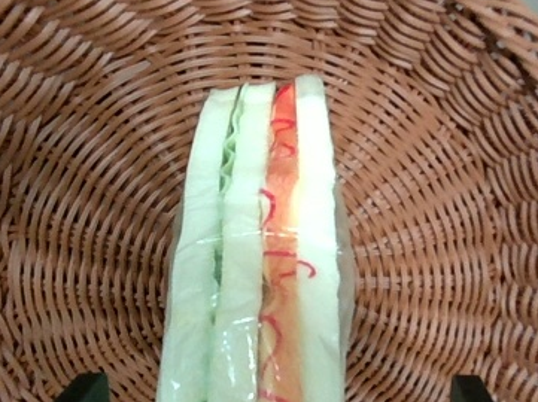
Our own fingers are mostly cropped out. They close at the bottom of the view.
Is the basket near <9, 191> less than 30 cm from where the fingers end?

Yes

lateral delta fingertips to the wrapped triangular white-bread sandwich near <258, 311>
Give it in centimeters. Digits only. Count right as positive.

-0.7

Give me the depth of the wrapped triangular white-bread sandwich near <258, 311>. Give it in centimeters. Digits only.

16.1

